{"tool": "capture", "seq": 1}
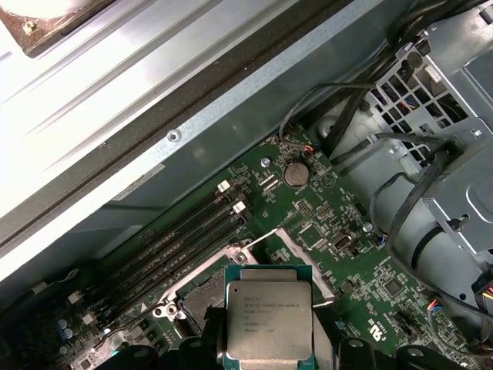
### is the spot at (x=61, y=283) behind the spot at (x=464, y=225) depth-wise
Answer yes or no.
Yes.

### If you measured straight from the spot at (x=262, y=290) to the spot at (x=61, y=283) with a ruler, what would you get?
18.3 cm.

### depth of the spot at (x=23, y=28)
28.0 cm.

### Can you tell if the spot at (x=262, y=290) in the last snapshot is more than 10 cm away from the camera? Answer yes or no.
Yes.

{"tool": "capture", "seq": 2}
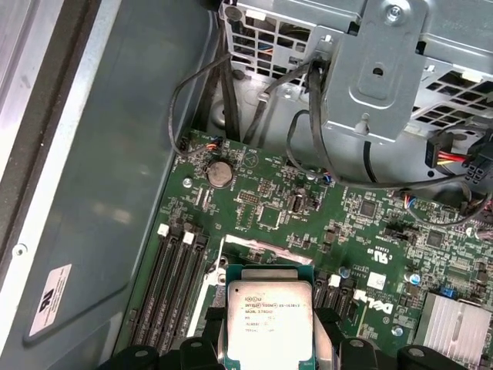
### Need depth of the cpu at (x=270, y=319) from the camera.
14.5 cm.

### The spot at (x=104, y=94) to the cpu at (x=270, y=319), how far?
12.7 cm.

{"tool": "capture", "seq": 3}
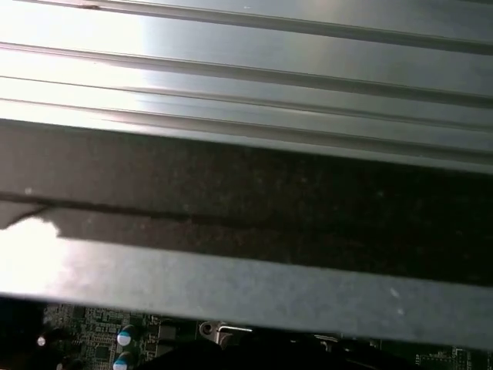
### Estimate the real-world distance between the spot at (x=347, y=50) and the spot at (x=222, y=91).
9.3 cm.

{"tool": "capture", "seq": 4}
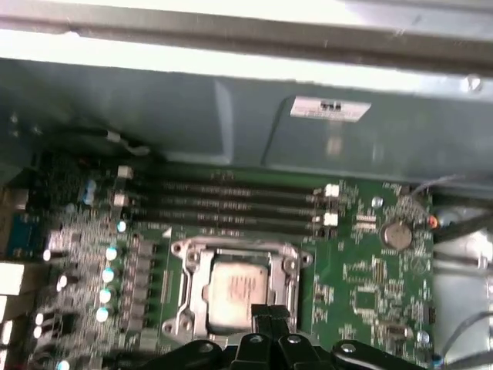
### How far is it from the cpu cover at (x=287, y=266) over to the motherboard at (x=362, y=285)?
5.9 cm.

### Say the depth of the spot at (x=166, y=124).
16.9 cm.

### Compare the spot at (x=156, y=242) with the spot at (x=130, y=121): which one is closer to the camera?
The spot at (x=130, y=121).

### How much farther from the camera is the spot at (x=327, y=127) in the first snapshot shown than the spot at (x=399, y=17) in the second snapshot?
10.5 cm.

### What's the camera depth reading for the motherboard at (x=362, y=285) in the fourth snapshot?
22.2 cm.

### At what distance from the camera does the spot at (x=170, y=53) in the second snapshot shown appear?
18.7 cm.

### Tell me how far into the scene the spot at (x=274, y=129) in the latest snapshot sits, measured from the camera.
15.3 cm.

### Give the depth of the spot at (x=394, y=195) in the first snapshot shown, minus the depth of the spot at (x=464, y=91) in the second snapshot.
7.4 cm.

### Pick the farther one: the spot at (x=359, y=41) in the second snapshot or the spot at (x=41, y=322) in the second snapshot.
The spot at (x=359, y=41) in the second snapshot.

